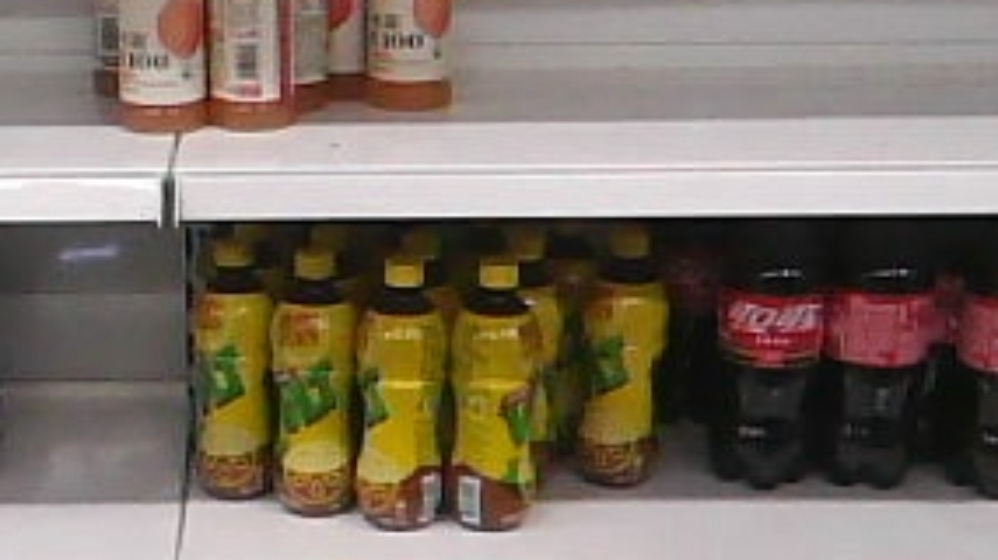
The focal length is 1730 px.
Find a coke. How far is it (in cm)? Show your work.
Pixel: (775, 281)
Edge pixels: (719, 351), (817, 357)
Size in pixels = √((817 - 719)² + (357 - 351)²) = 98 px
Real size ≈ 7.3 cm
Depth = focal length · real size / size in pixels = 1730 · 7.3 / 98 = 128.9 cm
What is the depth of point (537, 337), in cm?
126.6
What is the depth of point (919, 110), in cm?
128.6
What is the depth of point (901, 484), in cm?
136.5
